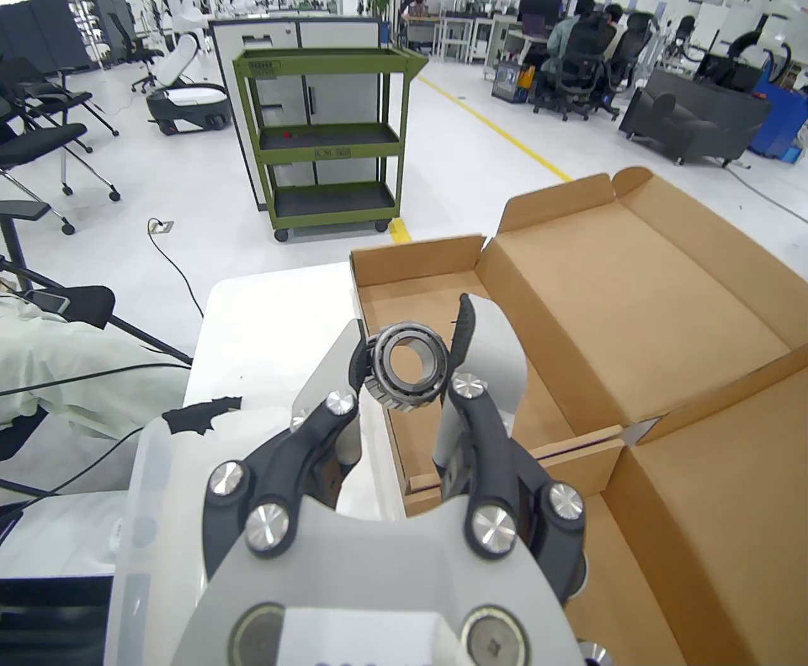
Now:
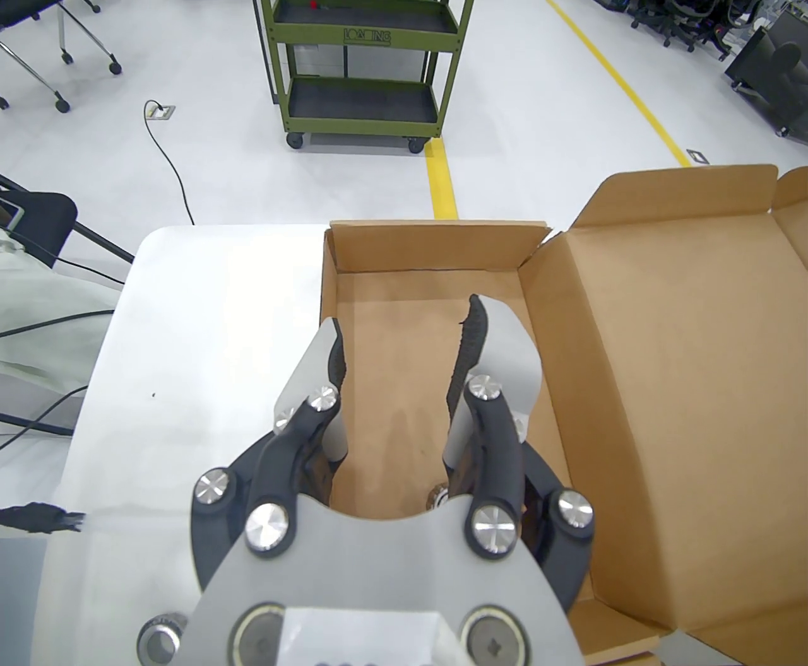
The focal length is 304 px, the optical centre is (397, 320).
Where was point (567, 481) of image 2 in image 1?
[535, 379]
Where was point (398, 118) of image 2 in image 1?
[364, 207]
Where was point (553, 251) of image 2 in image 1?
[491, 251]
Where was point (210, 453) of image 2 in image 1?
[291, 404]
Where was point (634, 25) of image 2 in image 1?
[535, 111]
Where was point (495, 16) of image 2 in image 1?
[426, 125]
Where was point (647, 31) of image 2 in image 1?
[547, 113]
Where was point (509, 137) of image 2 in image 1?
[455, 209]
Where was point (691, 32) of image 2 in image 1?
[584, 105]
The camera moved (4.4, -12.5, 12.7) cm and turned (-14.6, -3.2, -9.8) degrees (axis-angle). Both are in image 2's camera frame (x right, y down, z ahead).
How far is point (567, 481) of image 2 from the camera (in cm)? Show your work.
Match in image 1: (535, 379)
Lens distortion: small
With the camera's turn undone = (535, 379) rotated by (14.6, 3.2, 9.8) degrees = (546, 326)
Shift in y = 326 - 481 = -155 px
Pixels from centre = 326 - 320 = 6 px
Depth = (focal length * move down - pixels from centre * move ahead) / shift = (304 * (-12.5) - 6 * 12.7) / (-155) = (-3800 - 76.2) / (-155) = -3876.2 / (-155) = 25.0 cm
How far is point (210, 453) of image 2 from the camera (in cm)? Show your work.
Match in image 1: (291, 404)
Lens distortion: small
With the camera's turn undone = (291, 404) rotated by (14.6, 3.2, 9.8) degrees = (307, 307)
Shift in y = 307 - 453 = -146 px
Pixels from centre = 307 - 320 = -13 px
Depth = (focal length * move down - pixels from centre * move ahead) / shift = (304 * (-12.5) - (-13) * 12.7) / (-146) = (-3800 - (-165.1)) / (-146) = -3634.9 / (-146) = 24.9 cm
